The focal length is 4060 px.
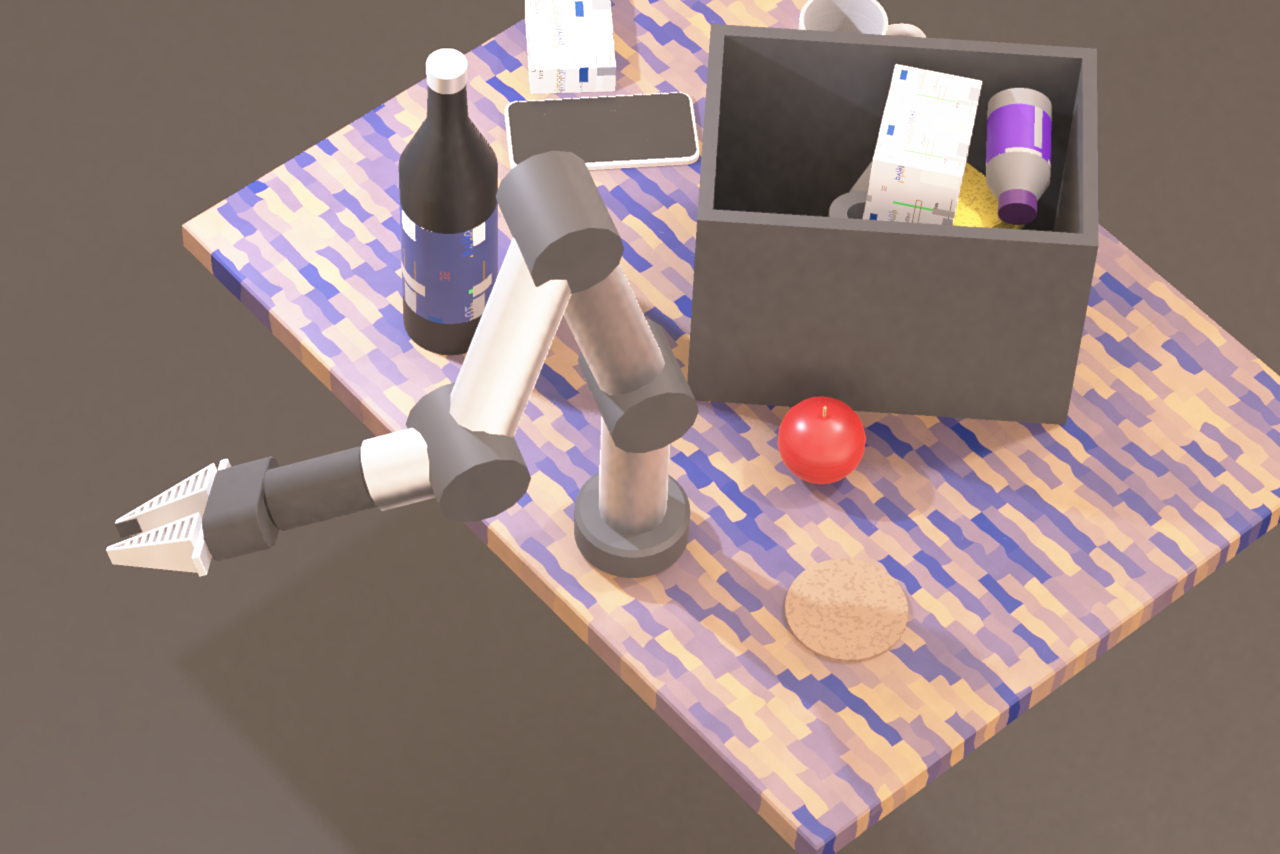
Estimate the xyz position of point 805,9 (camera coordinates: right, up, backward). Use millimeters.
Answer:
(137, 344, -3345)

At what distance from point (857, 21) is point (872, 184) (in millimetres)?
357

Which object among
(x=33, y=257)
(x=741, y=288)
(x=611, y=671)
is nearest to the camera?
(x=741, y=288)

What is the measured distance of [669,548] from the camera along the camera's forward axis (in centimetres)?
307.9

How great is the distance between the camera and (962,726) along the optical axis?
9.921 feet

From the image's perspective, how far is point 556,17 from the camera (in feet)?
11.173

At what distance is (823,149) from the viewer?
3.241 m

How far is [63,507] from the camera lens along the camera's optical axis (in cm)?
403.8

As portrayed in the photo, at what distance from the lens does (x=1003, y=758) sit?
3889 mm

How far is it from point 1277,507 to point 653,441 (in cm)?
52.3

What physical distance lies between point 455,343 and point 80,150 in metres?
1.220

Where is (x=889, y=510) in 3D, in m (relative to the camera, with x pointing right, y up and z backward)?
(0.193, -0.065, -3.143)

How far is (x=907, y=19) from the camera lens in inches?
176.05

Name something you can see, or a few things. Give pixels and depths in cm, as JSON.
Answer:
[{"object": "coaster", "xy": [846, 610], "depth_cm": 308.0}, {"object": "box", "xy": [570, 46], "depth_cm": 338.6}]

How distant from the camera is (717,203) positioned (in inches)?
129.99

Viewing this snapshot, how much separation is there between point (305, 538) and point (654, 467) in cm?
106.5

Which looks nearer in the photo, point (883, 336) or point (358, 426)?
point (883, 336)

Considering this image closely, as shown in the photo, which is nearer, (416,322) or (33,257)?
(416,322)
